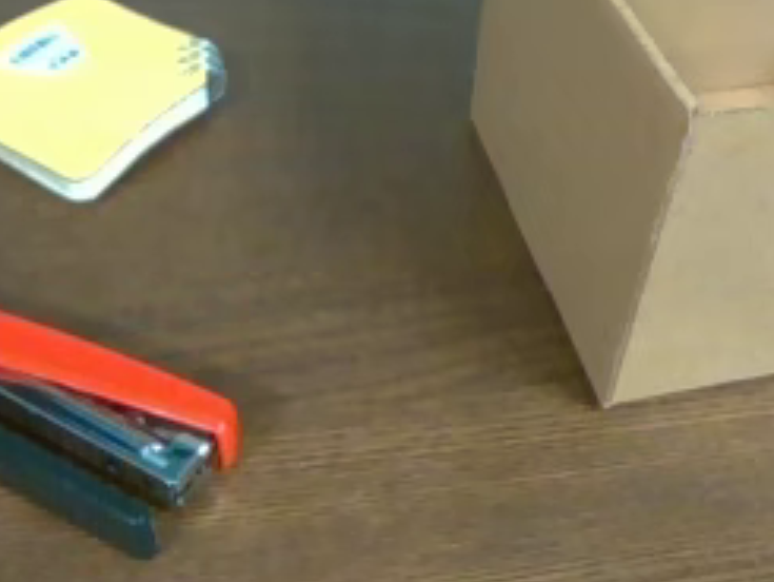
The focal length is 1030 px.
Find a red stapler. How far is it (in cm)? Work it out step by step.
Location: (77, 422)
Edges: (9, 481), (70, 335)
Span in pixels = √((70 - 9)² + (481 - 335)²) = 158 px
Physical span ≈ 3.8 cm
Distance = focal length × physical span / span in pixels = 1030 × 3.8 / 158 = 24.8 cm
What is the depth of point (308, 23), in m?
0.409
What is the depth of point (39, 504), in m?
0.250
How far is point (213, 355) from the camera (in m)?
0.287
